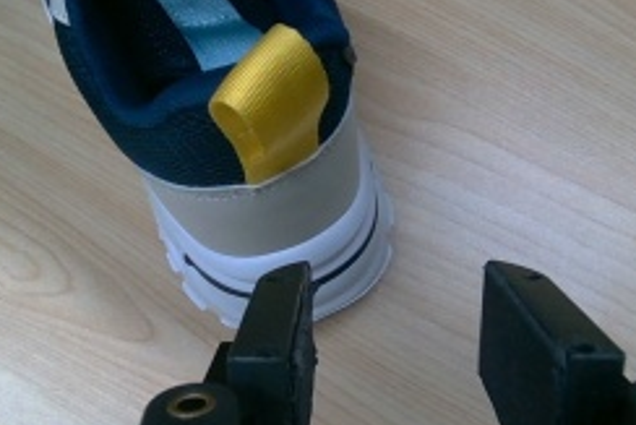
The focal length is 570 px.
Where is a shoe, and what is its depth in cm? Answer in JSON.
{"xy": [207, 53], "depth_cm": 16.5}
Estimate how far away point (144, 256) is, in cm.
21.3
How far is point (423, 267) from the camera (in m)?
0.214
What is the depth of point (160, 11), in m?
0.172
